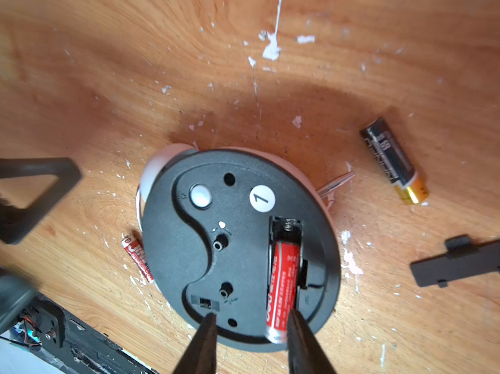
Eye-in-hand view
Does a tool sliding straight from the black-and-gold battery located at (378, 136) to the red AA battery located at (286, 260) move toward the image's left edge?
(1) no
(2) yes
(2) yes
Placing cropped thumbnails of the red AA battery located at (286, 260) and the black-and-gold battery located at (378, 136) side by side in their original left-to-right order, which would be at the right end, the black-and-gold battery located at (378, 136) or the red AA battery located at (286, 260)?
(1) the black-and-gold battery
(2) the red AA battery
(1) the black-and-gold battery
